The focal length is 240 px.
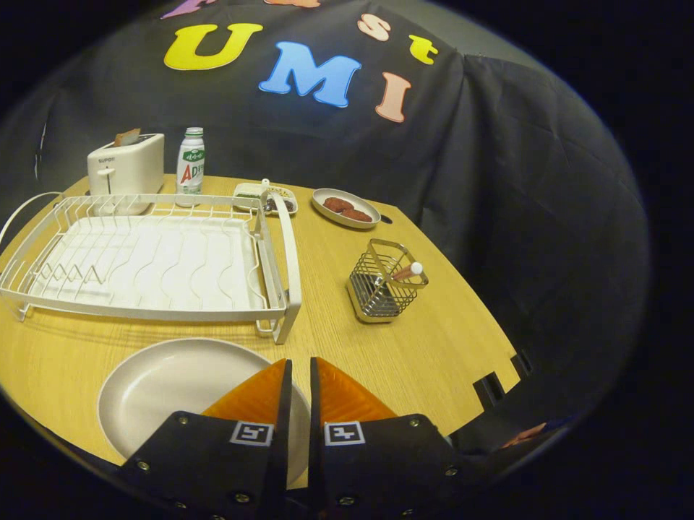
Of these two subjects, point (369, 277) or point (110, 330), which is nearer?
point (110, 330)

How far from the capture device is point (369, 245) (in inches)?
13.34

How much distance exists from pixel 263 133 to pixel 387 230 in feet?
1.781

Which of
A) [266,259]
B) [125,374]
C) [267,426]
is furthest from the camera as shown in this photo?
[266,259]

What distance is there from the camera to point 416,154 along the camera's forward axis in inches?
38.07

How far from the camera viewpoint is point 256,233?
389 millimetres

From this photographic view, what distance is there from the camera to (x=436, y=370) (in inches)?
11.31

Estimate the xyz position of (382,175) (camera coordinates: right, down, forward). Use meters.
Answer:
(0.164, -0.418, 0.969)

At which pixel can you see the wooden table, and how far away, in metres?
[417,361], 0.296 metres

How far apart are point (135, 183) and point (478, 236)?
4.017 ft

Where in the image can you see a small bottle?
[191, 162]

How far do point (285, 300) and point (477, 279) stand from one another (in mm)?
1038

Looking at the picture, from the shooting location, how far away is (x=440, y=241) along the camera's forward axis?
1.143 metres

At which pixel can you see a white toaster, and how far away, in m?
(126, 166), 0.226 m

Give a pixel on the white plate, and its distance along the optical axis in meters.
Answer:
(170, 393), 0.135 meters

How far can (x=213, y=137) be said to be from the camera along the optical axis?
57.8 cm

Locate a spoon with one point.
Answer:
(408, 271)

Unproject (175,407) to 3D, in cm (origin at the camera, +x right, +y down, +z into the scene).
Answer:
(-14.5, 15.2, 12.7)

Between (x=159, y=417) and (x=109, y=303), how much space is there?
17.8 centimetres

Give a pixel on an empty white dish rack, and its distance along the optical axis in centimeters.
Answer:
(142,253), 25.5 centimeters

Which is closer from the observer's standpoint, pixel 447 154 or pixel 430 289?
pixel 430 289

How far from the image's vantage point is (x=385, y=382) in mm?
254

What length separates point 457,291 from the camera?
1.591ft
